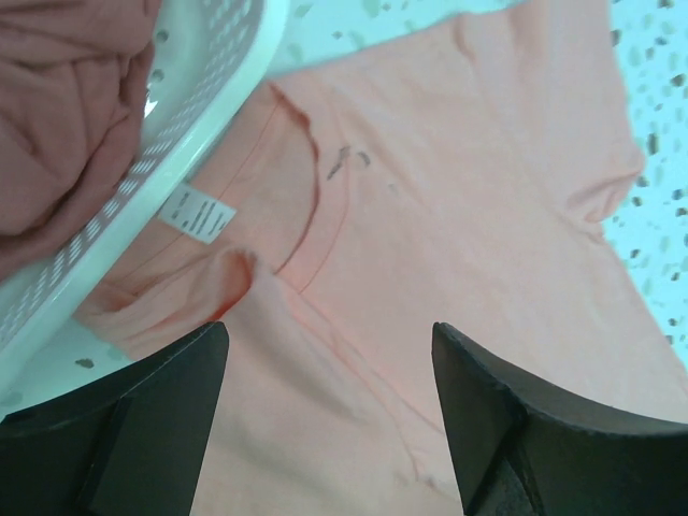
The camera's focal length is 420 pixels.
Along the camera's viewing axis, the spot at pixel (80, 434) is 6.6 centimeters out.
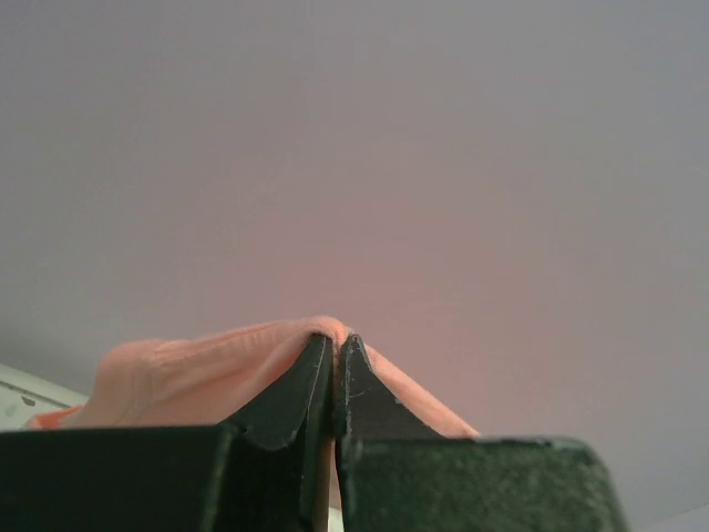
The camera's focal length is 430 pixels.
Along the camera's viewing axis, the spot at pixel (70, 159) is 37.9 centimeters out.
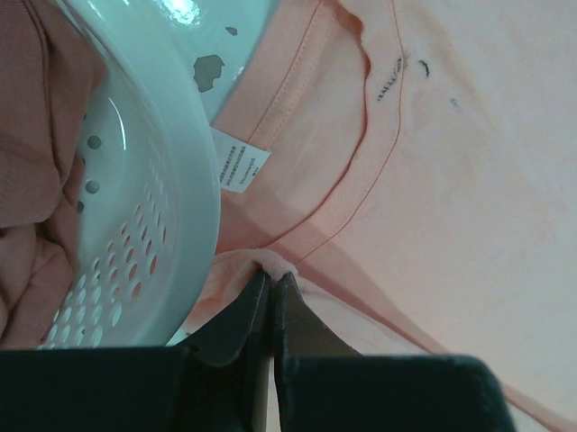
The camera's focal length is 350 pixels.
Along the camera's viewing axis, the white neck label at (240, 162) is 17.7 centimeters out.
